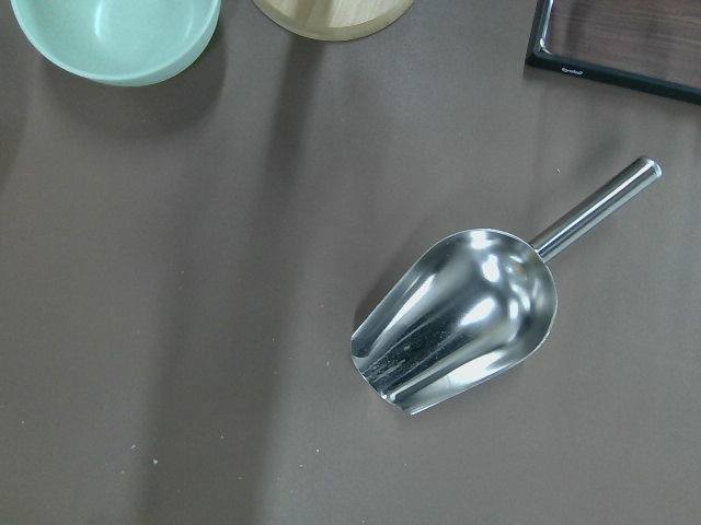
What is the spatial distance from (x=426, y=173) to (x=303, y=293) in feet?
0.418

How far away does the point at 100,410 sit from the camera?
14.45 inches

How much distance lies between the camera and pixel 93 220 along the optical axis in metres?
0.371

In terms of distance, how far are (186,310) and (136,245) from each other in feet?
0.197

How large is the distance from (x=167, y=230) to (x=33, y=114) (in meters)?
0.131

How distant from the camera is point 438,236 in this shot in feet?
1.232

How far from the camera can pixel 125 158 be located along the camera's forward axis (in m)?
0.373

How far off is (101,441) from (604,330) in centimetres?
37.7

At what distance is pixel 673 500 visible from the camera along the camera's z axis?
14.61 inches

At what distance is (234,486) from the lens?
0.367 metres

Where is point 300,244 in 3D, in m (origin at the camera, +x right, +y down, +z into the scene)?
(-0.038, -0.012, 0.373)

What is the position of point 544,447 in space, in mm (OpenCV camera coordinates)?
(142, 137, 371)

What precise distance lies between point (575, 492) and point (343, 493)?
17.0 centimetres

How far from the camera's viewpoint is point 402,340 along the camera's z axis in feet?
1.161

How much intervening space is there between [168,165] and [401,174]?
0.172 m

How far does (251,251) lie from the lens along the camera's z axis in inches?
14.66

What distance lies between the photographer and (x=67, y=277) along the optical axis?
1.212ft

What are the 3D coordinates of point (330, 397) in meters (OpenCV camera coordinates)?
(-0.016, 0.100, 0.370)
